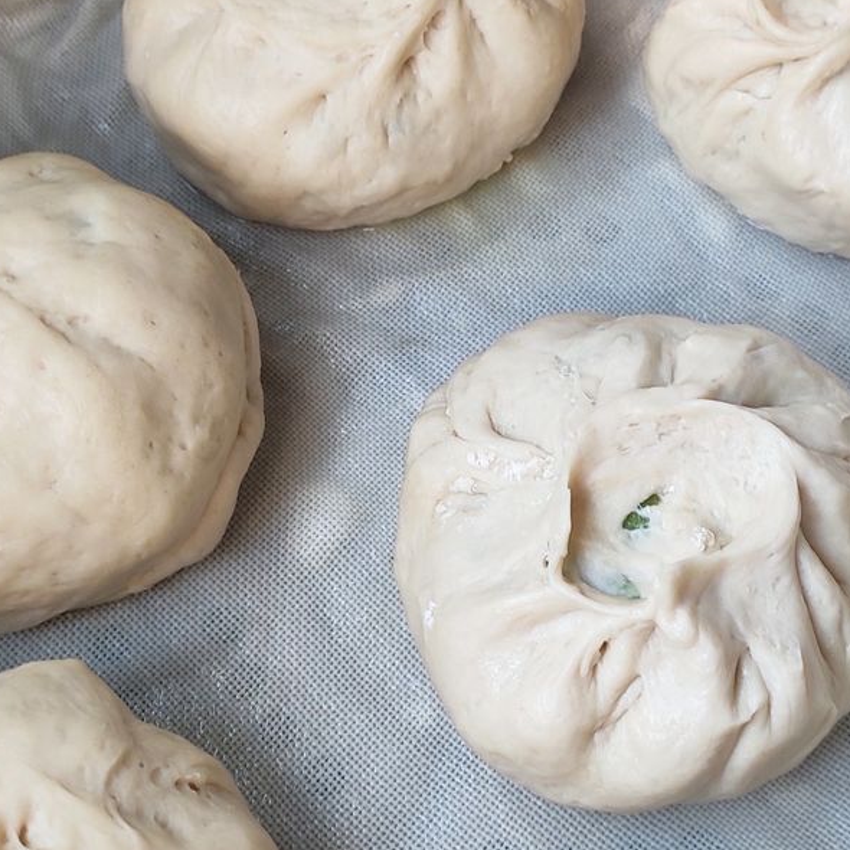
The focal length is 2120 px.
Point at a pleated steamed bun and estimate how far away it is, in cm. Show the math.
Location: (644, 558)
Opposite edges: (483, 353), (803, 755)
Span in the image = √((803 - 483)² + (755 - 353)²) = 514 px
Actual span ≈ 7.8 cm
Depth = focal length × actual span / span in the image = 2120 × 7.8 / 514 = 32.2 cm
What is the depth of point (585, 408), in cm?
33.2
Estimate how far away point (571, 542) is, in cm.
32.3
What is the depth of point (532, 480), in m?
0.329
